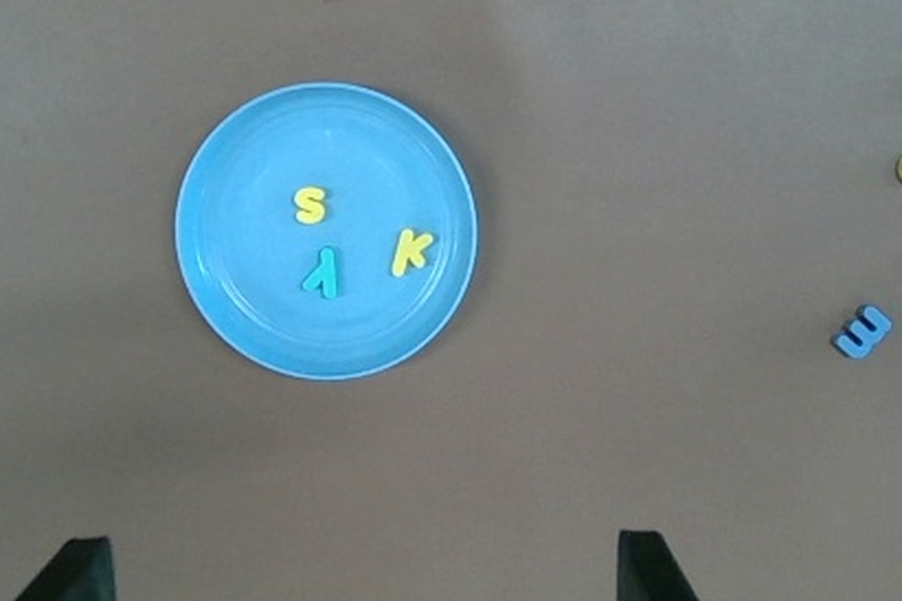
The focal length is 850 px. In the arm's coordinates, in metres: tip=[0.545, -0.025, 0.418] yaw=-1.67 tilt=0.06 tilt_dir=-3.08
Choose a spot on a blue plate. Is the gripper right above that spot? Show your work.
Blue plate: at (301, 295)
Where the gripper would land: (403, 230)
Offset right in the image ~ -0.070 m
Offset up in the image ~ -0.043 m
Image right, in the arm's axes = (cos(yaw), sin(yaw)) = (cos(-1.67), sin(-1.67)) = (-0.099, -0.995)
Image up, in the arm's axes = (-sin(yaw), cos(yaw)) = (0.995, -0.099)
Move = offset right * image right + offset up * image up = -0.070 * (-0.099, -0.995) + (-0.043) * (0.995, -0.099) = (-0.036, 0.074) m
Goal = tip + move = (0.545, -0.025) + (-0.036, 0.074) = (0.509, 0.049) m
Length of the move = sqrt((-0.036)**2 + 0.074**2) = 0.082 m
Lined up (within 0.02 m)? 0.082 >= 0.02, so no
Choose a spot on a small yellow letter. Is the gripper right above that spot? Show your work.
Small yellow letter: at (308, 198)
Where the gripper would land: (403, 230)
Offset right in the image ~ -0.064 m
Offset up in the image ~ 0.023 m
Image right, in the arm's axes = (cos(yaw), sin(yaw)) = (cos(-1.67), sin(-1.67)) = (-0.099, -0.995)
Image up, in the arm's axes = (-sin(yaw), cos(yaw)) = (0.995, -0.099)
Move = offset right * image right + offset up * image up = -0.064 * (-0.099, -0.995) + 0.023 * (0.995, -0.099) = (0.029, 0.061) m
Goal = tip + move = (0.545, -0.025) + (0.029, 0.061) = (0.574, 0.036) m
Length of the move = sqrt(0.029**2 + 0.061**2) = 0.068 m
Lined up (within 0.02 m)? 0.068 >= 0.02, so no
